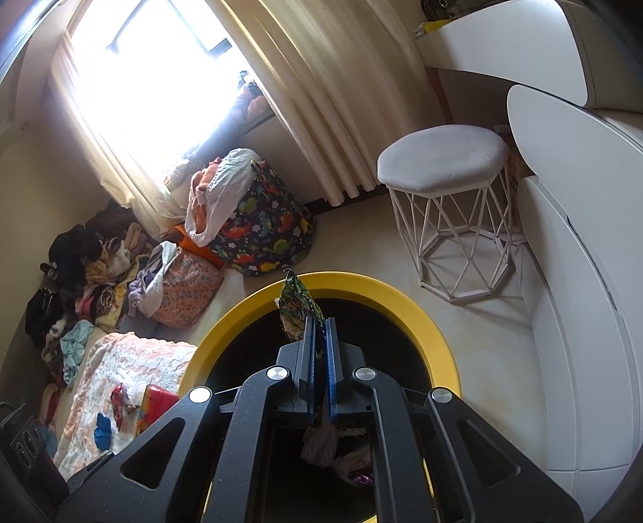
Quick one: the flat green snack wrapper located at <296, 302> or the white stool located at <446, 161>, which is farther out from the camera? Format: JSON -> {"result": "white stool"}
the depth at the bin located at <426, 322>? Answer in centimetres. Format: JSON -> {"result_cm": 16.5}
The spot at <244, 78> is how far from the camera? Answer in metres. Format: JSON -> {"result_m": 1.005}
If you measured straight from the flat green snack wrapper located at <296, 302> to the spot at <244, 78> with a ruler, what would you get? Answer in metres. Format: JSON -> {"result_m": 1.398}
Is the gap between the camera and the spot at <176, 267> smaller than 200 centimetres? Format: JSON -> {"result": true}
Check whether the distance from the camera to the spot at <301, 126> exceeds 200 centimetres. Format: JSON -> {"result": false}
